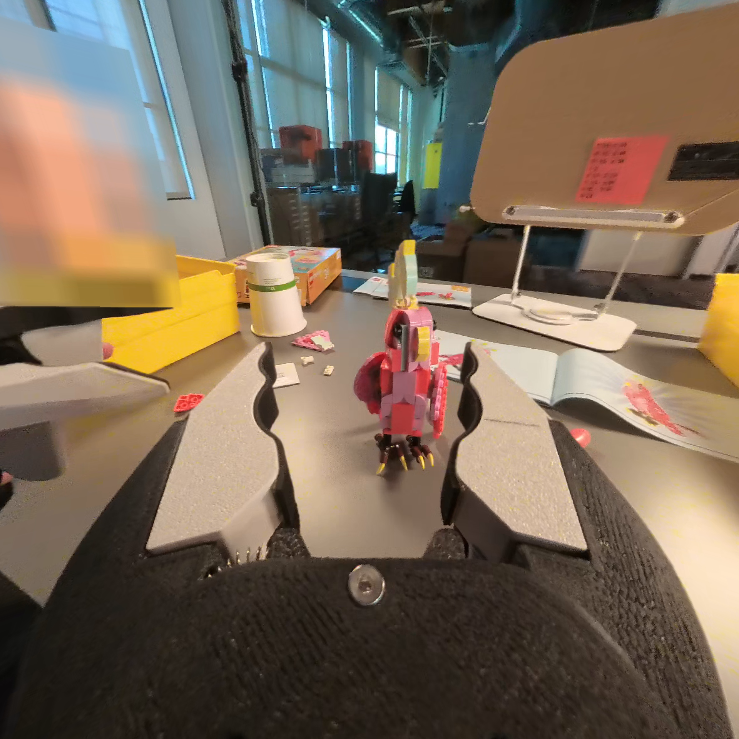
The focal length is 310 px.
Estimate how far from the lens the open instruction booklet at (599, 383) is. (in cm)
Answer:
About 33.6 cm.
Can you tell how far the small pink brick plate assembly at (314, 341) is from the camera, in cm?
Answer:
About 44.7 cm.
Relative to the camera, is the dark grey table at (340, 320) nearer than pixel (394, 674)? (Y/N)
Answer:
N.
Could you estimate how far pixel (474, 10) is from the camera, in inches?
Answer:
About 170.9 in.
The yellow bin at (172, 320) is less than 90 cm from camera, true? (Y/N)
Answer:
Y.
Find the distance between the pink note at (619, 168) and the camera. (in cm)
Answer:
About 41.7 cm.
